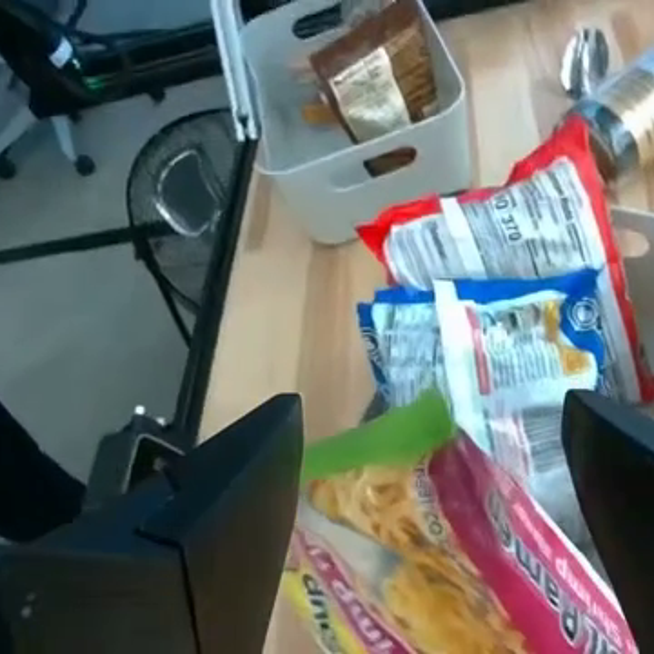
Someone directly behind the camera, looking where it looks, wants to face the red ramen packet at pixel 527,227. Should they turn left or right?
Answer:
Right
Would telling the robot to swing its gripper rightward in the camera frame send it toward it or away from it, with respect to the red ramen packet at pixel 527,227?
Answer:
Toward it
